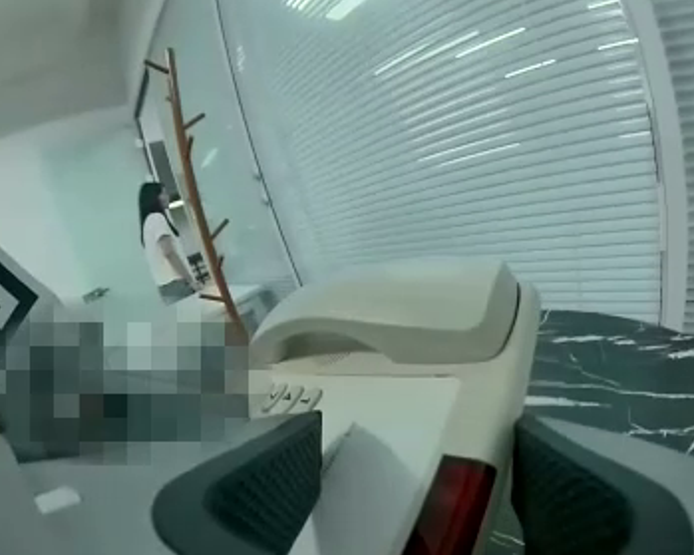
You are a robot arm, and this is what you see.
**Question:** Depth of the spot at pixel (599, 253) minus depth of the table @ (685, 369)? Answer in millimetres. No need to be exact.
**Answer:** 160

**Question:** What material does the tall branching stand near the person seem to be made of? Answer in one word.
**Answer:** Wood

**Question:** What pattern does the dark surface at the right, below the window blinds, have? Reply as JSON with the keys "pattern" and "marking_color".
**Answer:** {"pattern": "marbled veins", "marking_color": "white"}

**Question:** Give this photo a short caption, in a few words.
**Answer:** Gripper around a desk telephone in an office

